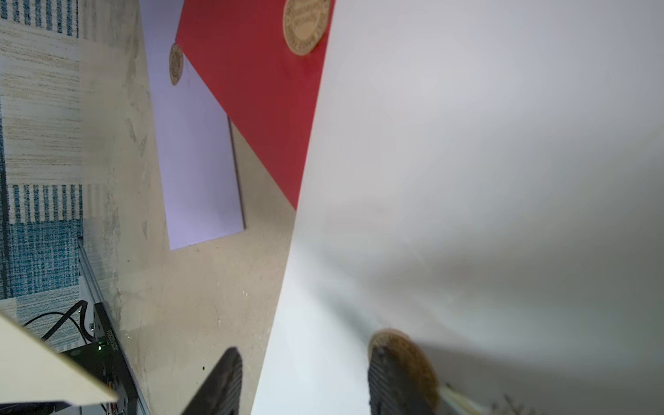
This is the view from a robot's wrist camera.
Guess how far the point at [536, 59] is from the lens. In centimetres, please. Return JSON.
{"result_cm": 6.7}
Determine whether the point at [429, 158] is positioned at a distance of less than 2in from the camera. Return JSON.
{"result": false}
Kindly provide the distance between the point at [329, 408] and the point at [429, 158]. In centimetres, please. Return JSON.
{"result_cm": 9.6}
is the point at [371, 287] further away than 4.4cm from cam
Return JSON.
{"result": true}
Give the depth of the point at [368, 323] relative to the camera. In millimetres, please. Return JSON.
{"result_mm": 102}
